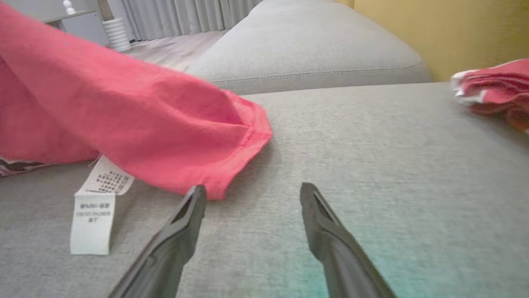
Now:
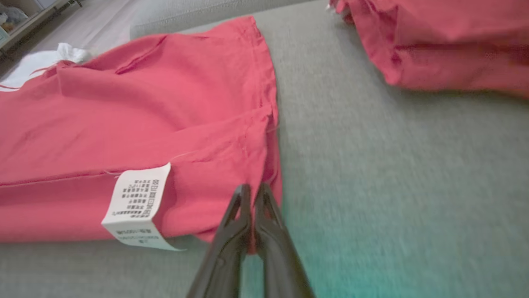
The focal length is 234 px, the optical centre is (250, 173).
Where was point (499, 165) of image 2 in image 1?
out of view
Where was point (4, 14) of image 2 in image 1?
hidden
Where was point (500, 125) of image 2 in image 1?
out of view
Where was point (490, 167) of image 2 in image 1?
out of view
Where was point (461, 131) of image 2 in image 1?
out of view
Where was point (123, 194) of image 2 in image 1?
moved
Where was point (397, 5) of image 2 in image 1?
out of view
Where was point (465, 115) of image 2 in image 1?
out of view
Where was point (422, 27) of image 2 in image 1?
out of view
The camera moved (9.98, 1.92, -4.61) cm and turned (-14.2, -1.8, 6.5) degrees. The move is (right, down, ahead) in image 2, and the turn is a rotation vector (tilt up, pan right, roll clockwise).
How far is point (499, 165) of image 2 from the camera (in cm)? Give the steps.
Match in image 1: out of view, so can't triangulate
Depth by eye ≈ 11.2 cm
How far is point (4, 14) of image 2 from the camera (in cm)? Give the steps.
Match in image 1: hidden, so can't triangulate
Depth by eye ≈ 175.2 cm
